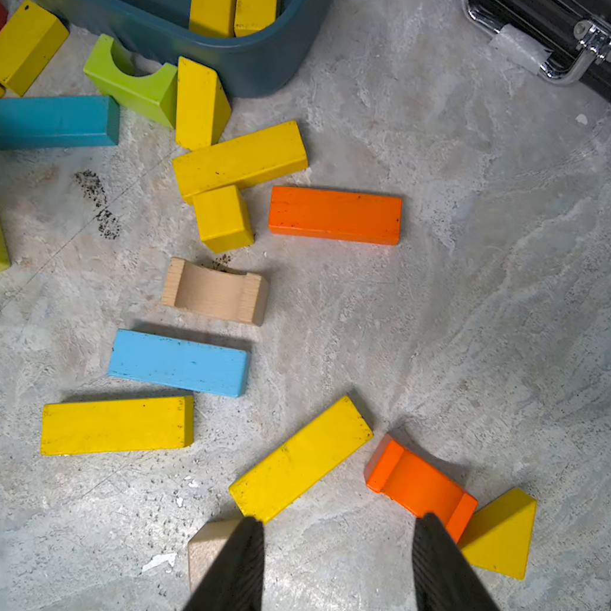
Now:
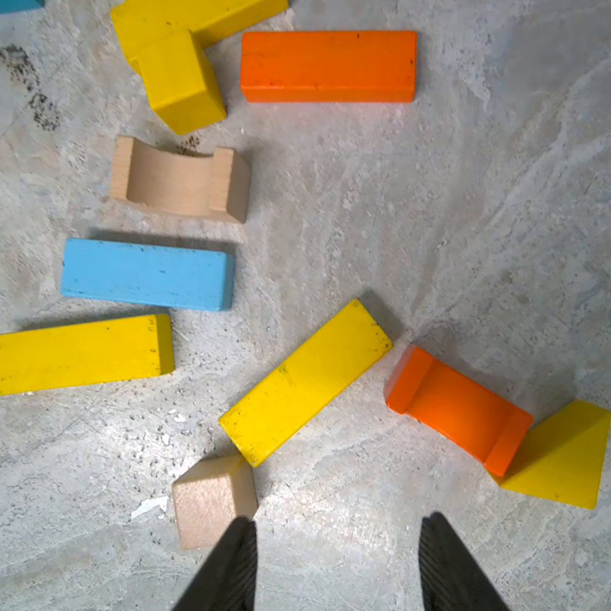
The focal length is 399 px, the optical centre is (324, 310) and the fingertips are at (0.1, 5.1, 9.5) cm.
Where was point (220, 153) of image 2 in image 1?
[250, 278]
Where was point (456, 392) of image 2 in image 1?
[421, 475]
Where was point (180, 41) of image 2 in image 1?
[227, 191]
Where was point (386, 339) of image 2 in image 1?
[368, 429]
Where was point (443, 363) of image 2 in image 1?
[412, 451]
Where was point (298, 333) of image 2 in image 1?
[298, 418]
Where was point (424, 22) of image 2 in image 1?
[408, 188]
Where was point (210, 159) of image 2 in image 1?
[241, 278]
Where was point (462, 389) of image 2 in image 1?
[427, 473]
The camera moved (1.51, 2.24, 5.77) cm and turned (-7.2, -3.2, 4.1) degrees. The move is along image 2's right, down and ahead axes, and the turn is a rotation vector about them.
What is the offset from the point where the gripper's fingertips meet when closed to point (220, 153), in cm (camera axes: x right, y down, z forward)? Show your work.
Match in image 1: (250, 278)
Lens distortion: small, but non-square pixels can throw off triangulation
Depth by eye ≈ 19.0 cm
Right of the camera ≈ -5.0 cm
Down from the camera ≈ -7.0 cm
Offset = (right, down, depth) - fingertips = (-5.0, -7.0, 19.0) - (0.1, 5.1, 9.5) = (-5.1, -12.1, 9.5) cm
Between the fingers? no
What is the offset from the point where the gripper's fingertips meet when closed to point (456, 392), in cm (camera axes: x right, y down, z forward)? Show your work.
Match in image 1: (421, 475)
Lens distortion: small, but non-square pixels can throw off triangulation
Depth by eye ≈ 19.3 cm
Right of the camera ≈ 6.4 cm
Down from the camera ≈ 3.7 cm
Offset = (right, down, depth) - fingertips = (6.4, 3.7, 19.3) - (0.1, 5.1, 9.5) = (6.3, -1.4, 9.8) cm
Between the fingers? no
